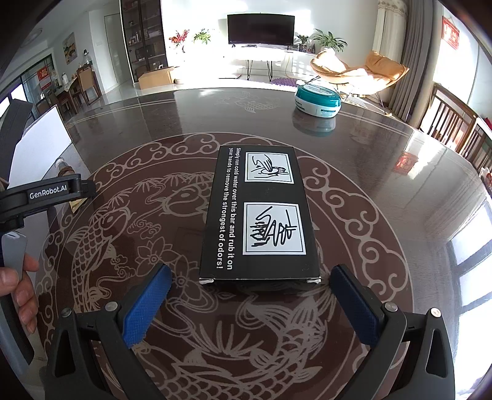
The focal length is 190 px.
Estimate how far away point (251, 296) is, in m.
0.108
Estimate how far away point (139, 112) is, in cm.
28.3
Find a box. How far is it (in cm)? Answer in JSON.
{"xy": [258, 234], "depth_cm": 9.4}
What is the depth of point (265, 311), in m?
0.102
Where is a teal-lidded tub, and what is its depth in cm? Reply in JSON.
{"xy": [316, 100], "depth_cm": 22.5}
